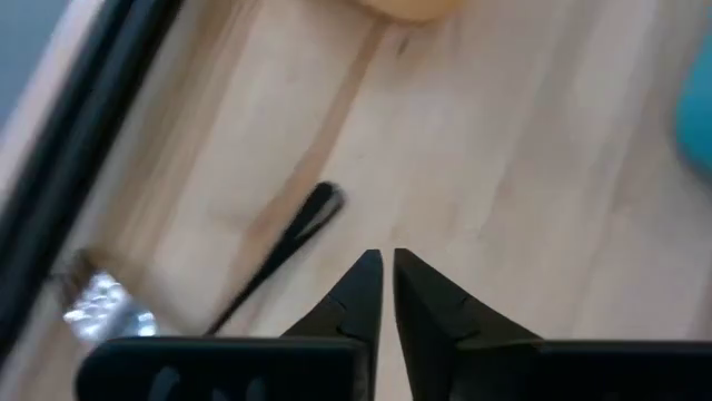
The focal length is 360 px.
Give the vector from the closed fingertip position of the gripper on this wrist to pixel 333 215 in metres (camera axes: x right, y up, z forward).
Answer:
(-0.023, 0.013, 0.069)

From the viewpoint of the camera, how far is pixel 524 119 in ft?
0.629

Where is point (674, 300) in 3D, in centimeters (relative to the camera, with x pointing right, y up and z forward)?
(17.5, -5.3, 19.7)

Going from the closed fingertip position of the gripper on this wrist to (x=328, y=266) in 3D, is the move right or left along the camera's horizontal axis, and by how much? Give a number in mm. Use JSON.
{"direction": "left", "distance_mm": 25}

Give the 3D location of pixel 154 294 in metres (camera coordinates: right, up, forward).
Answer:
(-0.095, -0.042, 0.167)

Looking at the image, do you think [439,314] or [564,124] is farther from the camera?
[564,124]

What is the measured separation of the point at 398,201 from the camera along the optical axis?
0.182 m

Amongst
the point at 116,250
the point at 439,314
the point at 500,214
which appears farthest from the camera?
the point at 500,214

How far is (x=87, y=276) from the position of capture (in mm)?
163

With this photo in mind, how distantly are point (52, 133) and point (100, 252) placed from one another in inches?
2.17

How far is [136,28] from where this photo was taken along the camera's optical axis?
159mm

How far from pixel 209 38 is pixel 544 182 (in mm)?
186

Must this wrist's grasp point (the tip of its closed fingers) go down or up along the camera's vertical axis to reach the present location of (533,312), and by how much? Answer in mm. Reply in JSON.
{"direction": "down", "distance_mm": 38}

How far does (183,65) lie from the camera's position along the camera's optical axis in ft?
0.568

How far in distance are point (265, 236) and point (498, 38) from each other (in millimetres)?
160

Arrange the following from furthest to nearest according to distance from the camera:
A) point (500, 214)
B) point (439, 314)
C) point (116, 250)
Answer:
point (500, 214) > point (116, 250) > point (439, 314)

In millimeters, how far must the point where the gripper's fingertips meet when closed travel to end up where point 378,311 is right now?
42

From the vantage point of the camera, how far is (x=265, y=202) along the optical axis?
0.175 m

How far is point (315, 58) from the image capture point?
18.1cm

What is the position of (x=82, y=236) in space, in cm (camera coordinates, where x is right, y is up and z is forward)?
(-12.6, -1.5, 16.4)

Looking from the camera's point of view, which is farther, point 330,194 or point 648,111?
point 648,111

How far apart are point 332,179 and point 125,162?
0.097 metres

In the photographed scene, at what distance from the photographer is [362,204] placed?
0.591 feet

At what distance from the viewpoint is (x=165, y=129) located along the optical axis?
171mm

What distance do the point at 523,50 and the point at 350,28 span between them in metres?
0.094

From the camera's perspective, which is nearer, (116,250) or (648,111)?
(116,250)
